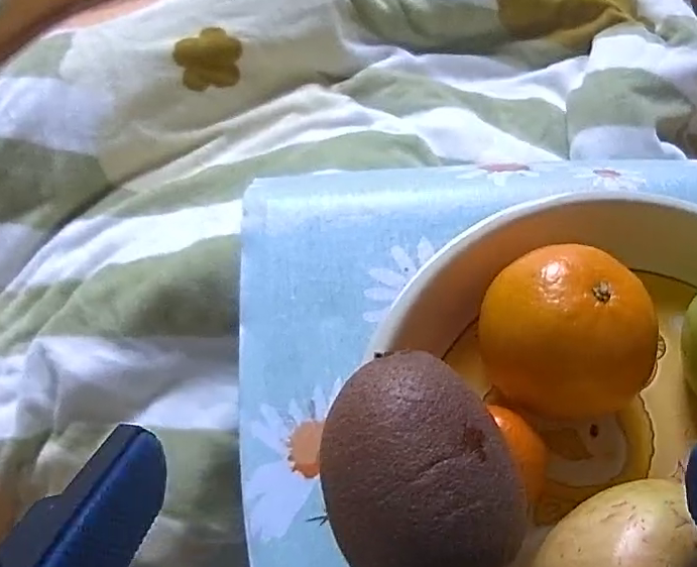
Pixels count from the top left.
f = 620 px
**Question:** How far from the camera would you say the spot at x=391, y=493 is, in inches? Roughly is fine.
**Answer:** 5 in from the camera.

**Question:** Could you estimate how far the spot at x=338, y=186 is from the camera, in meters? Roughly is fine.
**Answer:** I'd estimate 0.28 m.

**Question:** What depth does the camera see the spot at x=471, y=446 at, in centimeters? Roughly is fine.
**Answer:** Somewhere near 14 cm.

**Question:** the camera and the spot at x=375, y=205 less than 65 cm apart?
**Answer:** Yes.

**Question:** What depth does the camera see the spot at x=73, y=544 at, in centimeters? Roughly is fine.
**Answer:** 8 cm.

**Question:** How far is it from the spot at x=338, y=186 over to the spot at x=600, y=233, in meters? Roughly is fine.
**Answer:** ~0.12 m

